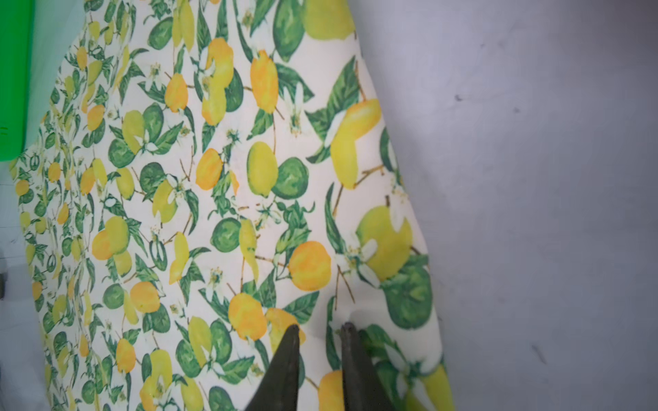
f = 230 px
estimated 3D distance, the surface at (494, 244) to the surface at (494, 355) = 35 mm
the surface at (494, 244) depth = 77 mm
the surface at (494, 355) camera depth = 77 mm
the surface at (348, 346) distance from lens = 78 mm
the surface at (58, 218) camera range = 267 mm
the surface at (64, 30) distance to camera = 264 mm
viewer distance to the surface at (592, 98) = 66 mm
